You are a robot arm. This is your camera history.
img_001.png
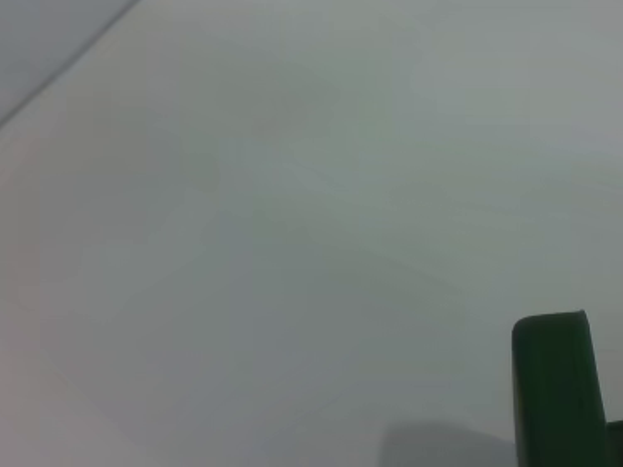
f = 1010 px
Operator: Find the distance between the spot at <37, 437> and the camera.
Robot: Approx. 0.305 metres
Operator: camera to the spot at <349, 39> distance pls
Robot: Approx. 0.372 metres
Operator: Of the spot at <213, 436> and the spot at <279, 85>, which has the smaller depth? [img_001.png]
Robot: The spot at <213, 436>
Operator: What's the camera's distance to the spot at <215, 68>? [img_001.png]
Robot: Approx. 0.371 metres
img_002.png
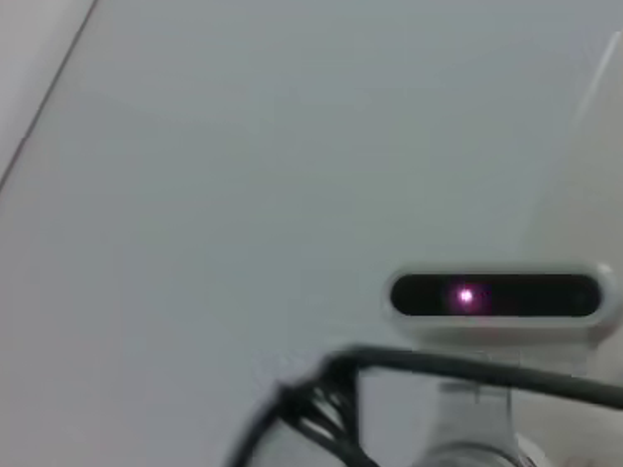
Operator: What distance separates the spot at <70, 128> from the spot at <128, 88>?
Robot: Approx. 0.056 metres
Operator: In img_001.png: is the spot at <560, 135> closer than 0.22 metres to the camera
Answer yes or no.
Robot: No
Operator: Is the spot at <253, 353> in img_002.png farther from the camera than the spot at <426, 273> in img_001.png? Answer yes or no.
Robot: Yes
